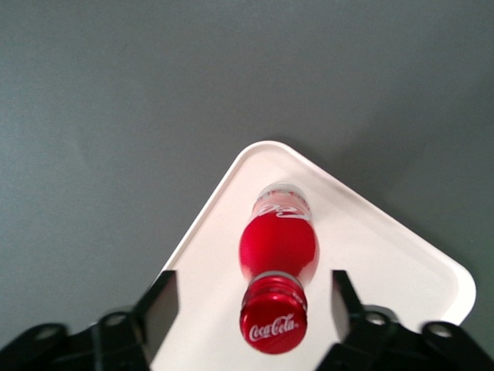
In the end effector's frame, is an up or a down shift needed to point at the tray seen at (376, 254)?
down
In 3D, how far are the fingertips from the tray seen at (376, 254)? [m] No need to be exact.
0.20 m
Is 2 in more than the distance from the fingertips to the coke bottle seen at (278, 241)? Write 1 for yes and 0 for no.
1
